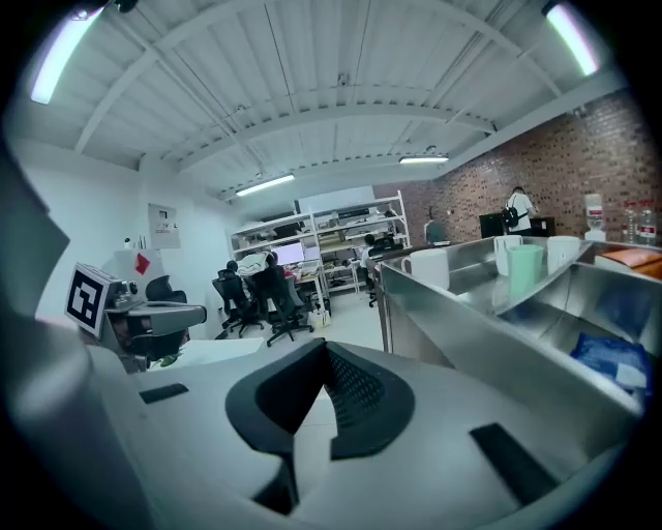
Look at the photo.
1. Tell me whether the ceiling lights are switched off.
No, the ceiling lights are on.
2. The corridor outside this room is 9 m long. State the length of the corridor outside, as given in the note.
9 m
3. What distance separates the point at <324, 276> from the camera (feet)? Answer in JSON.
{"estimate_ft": 10.3}
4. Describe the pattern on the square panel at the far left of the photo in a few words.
Black-and-white blocky marker pattern
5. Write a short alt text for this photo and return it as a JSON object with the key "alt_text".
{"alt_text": "Fisheye view from a gripper in a workshop-like office, with mugs in a metal tray on the right and desks and shelves in the background."}
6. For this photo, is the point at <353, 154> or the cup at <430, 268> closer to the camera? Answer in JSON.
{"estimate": "cup at <430, 268>"}
